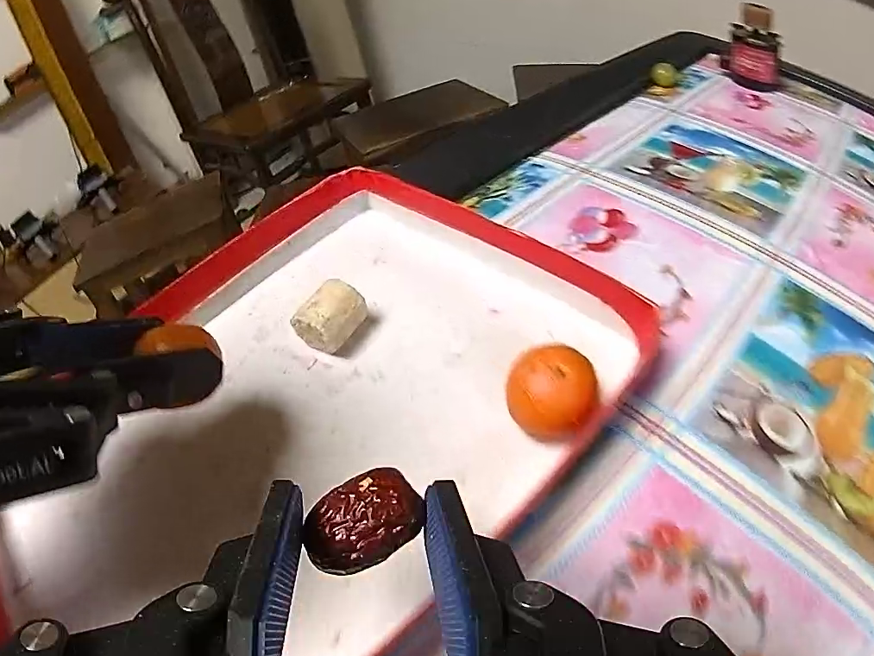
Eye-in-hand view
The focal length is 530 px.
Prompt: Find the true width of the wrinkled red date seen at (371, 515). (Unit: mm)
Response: 21 millimetres

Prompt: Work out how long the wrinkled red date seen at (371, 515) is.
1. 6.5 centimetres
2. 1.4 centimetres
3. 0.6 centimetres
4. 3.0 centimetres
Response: 4.

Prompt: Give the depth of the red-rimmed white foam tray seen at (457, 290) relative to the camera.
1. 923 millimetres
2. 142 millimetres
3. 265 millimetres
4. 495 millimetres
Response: 3.

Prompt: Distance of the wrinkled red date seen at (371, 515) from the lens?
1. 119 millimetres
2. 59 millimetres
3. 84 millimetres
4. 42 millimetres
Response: 1.

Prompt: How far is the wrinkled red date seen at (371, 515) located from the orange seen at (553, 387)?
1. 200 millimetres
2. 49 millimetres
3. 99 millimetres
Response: 3.

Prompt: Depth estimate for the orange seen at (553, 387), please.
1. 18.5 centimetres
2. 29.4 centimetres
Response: 1.

